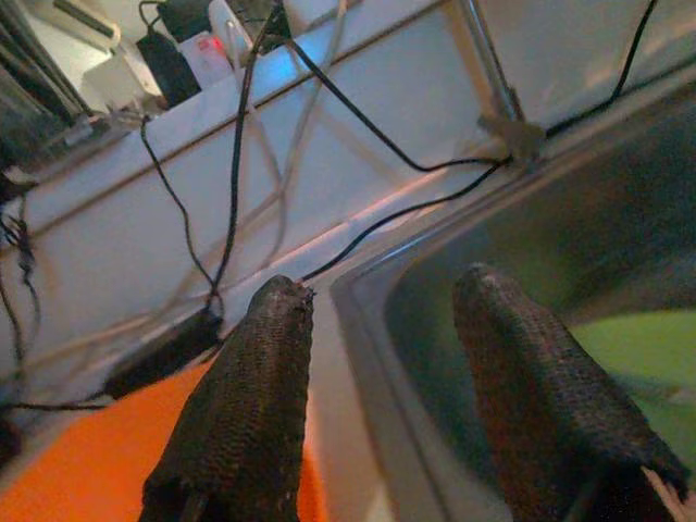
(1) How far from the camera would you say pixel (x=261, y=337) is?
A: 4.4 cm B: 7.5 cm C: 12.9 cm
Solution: B
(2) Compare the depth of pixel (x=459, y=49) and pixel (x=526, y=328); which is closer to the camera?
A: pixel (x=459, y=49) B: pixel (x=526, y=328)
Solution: B
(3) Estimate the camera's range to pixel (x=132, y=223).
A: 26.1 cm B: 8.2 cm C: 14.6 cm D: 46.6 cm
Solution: D
